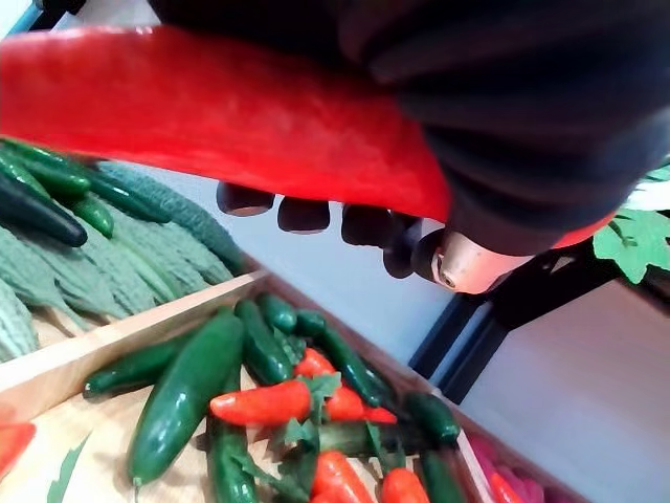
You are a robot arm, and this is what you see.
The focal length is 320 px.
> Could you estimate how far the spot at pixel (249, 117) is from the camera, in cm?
7.6
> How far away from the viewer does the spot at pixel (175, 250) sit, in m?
0.327
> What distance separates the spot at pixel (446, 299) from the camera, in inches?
21.8
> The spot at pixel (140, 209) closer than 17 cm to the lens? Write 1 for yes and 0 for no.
0
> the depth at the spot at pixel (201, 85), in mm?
72
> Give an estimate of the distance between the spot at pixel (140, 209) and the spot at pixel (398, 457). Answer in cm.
38.1
